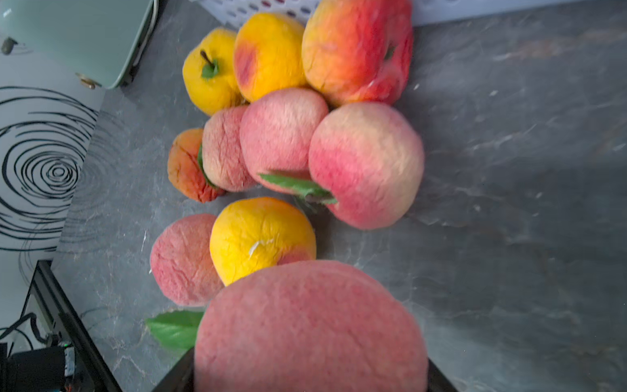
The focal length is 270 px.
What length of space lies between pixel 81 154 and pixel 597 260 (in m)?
0.81

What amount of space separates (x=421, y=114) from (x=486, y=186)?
0.198 feet

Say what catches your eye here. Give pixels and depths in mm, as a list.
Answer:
- pink peach (310, 357): 64 mm

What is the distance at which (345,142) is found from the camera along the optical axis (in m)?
0.14

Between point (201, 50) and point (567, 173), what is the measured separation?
263 millimetres

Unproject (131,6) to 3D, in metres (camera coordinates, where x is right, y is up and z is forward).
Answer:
(-0.296, 0.285, 0.434)

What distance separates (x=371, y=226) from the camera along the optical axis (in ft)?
0.51

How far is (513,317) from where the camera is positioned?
142mm

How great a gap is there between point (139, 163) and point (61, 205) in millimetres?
354

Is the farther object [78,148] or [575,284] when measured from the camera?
[78,148]

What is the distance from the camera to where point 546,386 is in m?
0.13

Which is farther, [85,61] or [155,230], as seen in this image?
[85,61]

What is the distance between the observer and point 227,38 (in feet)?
0.80

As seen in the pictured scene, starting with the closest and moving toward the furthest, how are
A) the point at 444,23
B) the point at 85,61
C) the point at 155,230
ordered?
the point at 444,23
the point at 155,230
the point at 85,61

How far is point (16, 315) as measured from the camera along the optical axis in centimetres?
55.4

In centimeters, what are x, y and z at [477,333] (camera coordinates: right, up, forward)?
(8.8, -7.0, 14.8)

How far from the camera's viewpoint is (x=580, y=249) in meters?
0.14

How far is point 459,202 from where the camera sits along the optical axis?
0.17 m
